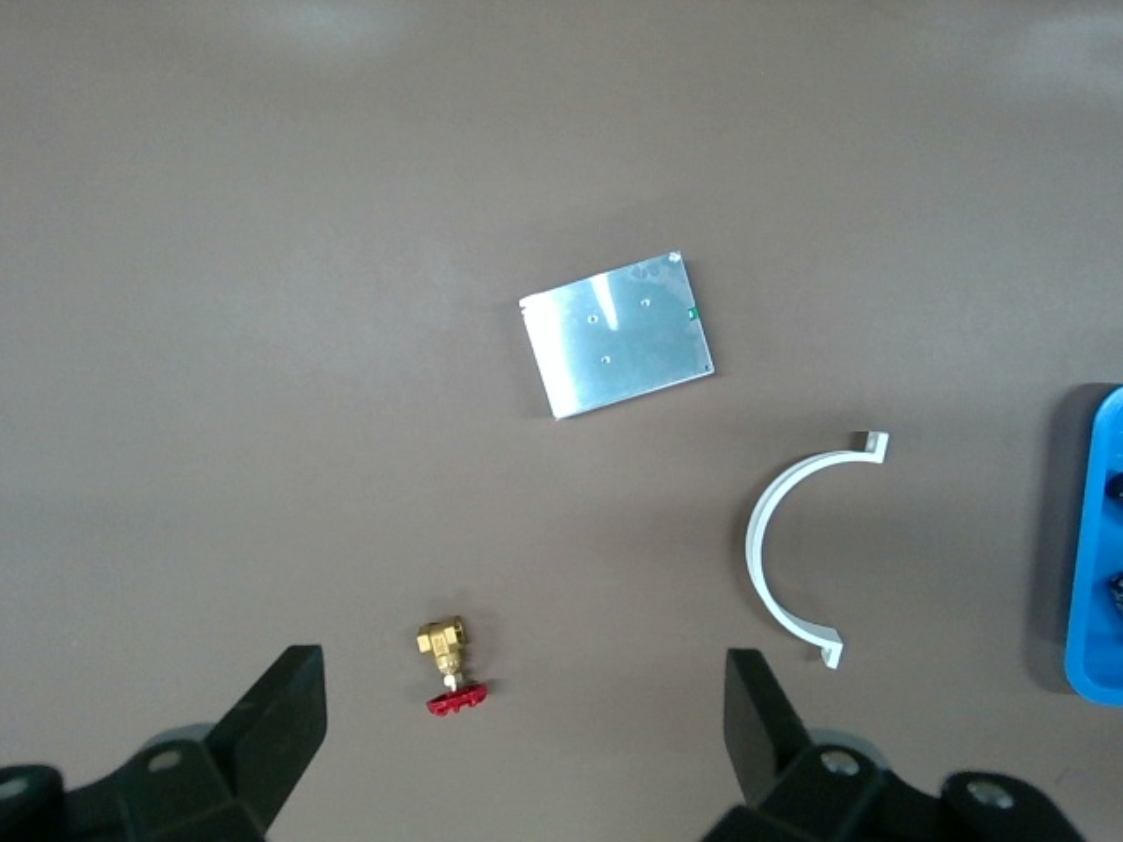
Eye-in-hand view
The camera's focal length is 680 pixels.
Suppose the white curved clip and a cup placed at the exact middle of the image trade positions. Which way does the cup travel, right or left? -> right
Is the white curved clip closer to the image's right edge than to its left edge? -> yes
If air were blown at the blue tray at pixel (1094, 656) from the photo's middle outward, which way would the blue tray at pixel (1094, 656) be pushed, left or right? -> right
